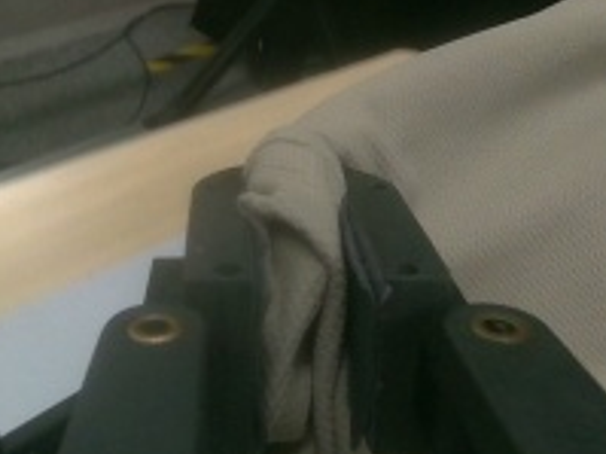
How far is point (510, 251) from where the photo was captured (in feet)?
0.45

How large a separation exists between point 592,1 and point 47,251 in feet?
1.00

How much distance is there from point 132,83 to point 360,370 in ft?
5.18

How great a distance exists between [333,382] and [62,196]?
34.1 centimetres

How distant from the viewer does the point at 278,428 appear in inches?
3.67

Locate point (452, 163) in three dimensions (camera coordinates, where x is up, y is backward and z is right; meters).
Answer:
(0.013, -0.136, 0.029)

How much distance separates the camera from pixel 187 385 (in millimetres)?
63

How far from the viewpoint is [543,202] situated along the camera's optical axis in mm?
141

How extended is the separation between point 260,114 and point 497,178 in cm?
37.9

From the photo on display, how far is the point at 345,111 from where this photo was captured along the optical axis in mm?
133

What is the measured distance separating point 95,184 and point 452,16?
1039 mm

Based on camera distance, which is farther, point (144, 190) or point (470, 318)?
point (144, 190)

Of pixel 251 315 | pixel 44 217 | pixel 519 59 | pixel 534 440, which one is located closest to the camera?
pixel 534 440

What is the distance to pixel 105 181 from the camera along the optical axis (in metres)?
0.41

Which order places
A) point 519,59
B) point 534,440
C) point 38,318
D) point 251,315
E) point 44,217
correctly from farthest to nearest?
point 44,217 > point 38,318 > point 519,59 > point 251,315 > point 534,440

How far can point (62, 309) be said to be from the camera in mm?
315

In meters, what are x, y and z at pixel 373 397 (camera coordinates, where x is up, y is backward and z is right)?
(-0.020, -0.082, 0.008)

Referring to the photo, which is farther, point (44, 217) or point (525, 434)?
point (44, 217)

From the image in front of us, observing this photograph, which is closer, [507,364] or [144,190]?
[507,364]

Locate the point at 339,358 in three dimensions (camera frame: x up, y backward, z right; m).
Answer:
(-0.018, -0.094, 0.005)

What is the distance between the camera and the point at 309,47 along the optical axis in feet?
5.12

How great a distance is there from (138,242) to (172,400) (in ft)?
1.10

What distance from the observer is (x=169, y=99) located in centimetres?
155.4
